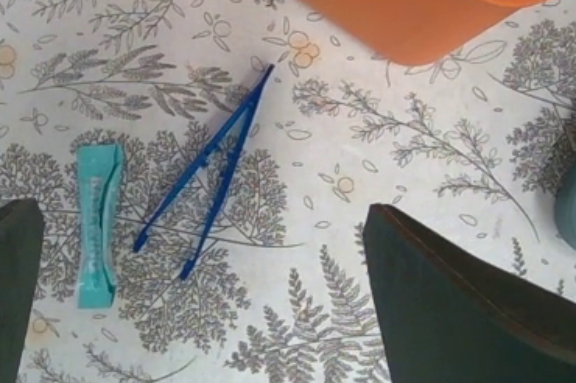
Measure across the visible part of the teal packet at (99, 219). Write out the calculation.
Physical span ~ 7.4 cm
Edge pixels: (99, 145), (99, 307)
Apparent span = 307 - 145 = 162 px
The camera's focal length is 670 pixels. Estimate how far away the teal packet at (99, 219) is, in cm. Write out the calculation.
Depth = focal length * physical span / apparent span = 670 * 7.4 / 162 = 30.6 cm
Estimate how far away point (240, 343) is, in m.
0.309
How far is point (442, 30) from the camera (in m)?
0.235
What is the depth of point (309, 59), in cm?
32.0
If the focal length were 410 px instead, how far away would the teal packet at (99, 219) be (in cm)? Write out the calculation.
Depth = focal length * physical span / apparent span = 410 * 7.4 / 162 = 18.7 cm
